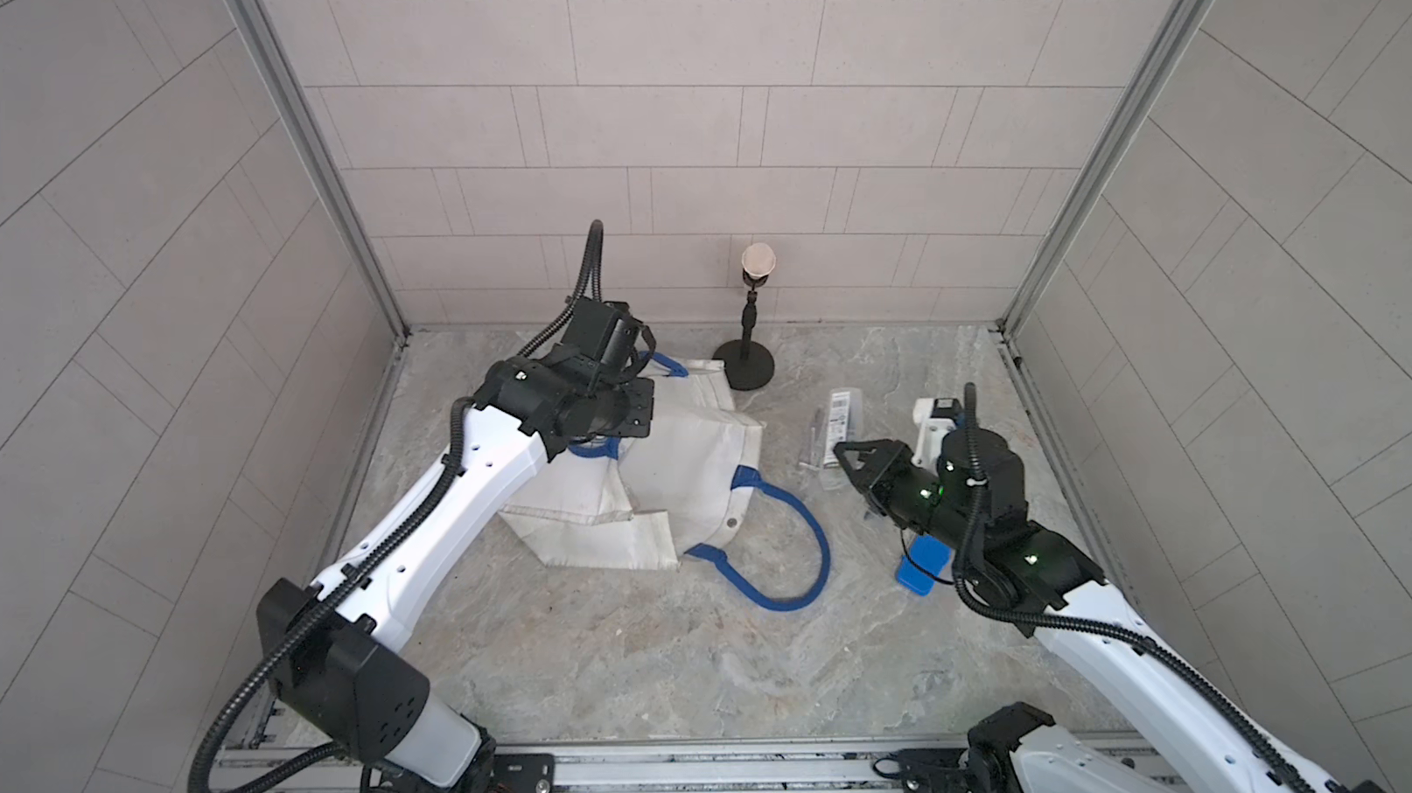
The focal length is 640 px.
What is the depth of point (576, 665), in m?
0.83
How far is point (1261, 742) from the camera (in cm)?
42.1
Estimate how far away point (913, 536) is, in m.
0.95
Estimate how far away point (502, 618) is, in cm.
87.1
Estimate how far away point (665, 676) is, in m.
0.83
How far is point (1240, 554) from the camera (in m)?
0.77
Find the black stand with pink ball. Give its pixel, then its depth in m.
(758, 260), 0.948 m
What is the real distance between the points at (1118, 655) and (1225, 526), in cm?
45.2
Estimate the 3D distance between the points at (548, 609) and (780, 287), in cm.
69.2
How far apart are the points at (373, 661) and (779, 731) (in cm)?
55.9
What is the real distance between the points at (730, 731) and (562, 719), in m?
0.21
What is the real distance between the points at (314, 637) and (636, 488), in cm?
59.1
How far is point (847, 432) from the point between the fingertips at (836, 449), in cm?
2.5
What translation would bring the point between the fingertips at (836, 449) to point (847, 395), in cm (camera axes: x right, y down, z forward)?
2.1, -6.4, 3.3
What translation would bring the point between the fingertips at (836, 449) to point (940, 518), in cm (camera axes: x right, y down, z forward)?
6.6, 5.1, -14.4
